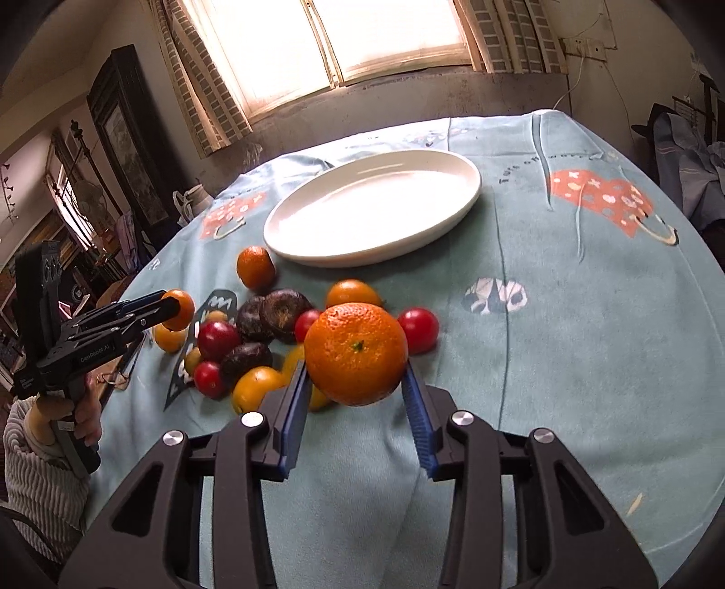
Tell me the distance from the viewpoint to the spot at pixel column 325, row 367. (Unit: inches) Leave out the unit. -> 4.0
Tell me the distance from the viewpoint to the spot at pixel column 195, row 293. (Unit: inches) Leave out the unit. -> 13.1
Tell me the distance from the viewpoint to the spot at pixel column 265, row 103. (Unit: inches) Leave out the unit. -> 41.1
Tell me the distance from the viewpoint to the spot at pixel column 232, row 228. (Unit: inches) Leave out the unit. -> 16.8
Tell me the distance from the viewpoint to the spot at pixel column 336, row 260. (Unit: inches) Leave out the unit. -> 8.9
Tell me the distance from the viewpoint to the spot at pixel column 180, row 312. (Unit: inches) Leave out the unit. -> 8.7
